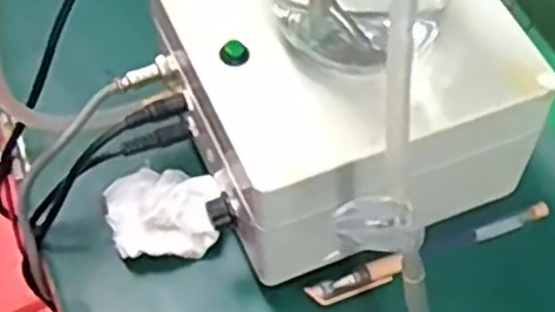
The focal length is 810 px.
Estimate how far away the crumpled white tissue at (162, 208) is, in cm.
45.8
